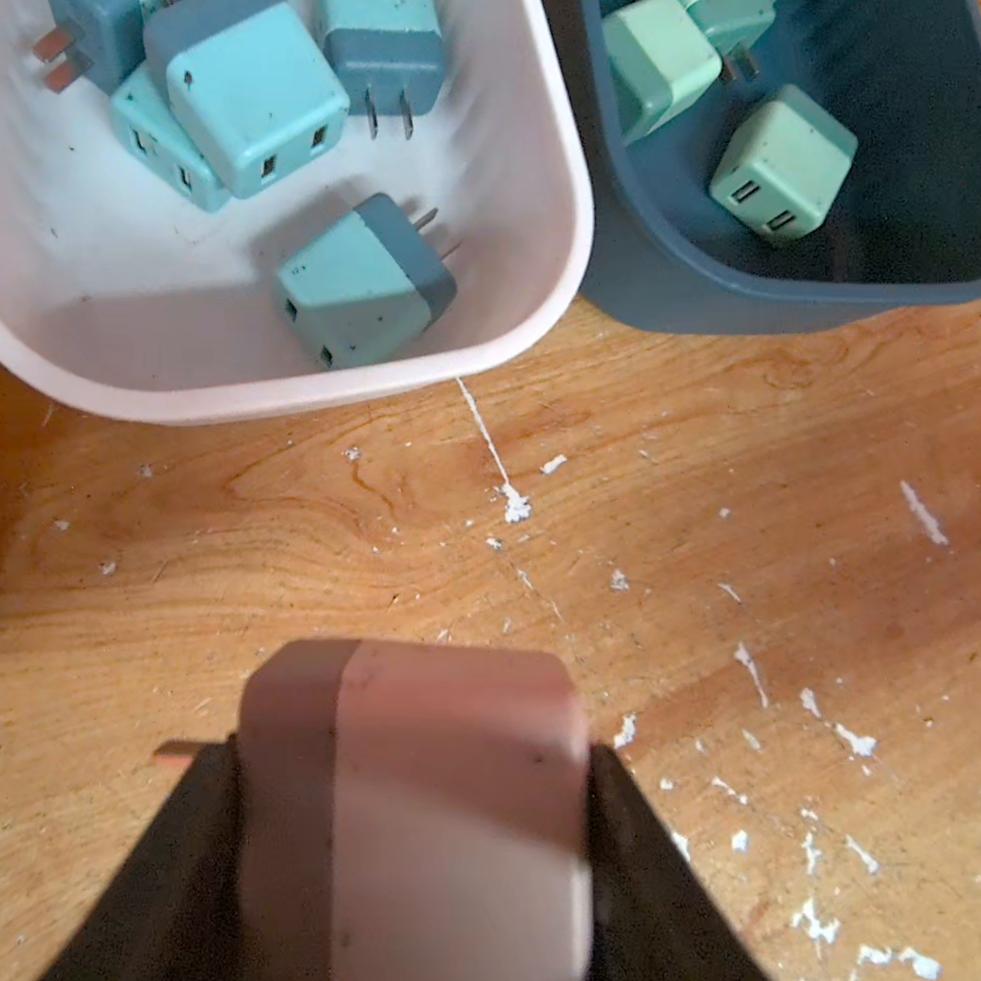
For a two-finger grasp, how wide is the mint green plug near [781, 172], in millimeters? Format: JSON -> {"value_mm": 45}
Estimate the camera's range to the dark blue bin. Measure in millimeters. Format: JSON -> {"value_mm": 276}
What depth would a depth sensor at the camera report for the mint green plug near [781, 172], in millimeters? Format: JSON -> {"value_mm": 252}
